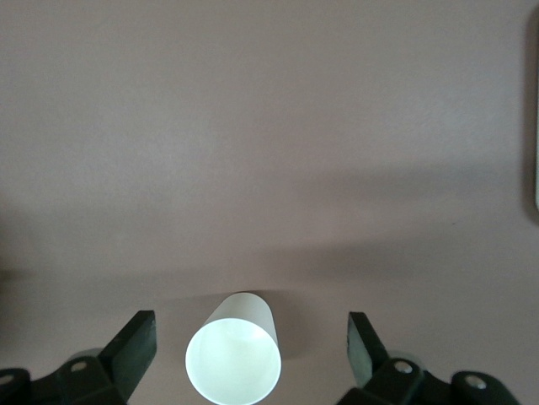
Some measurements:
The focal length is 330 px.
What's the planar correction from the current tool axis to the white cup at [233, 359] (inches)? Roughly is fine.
left by 1 inch, down by 4 inches
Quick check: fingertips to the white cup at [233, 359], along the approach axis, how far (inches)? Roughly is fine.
around 6 inches
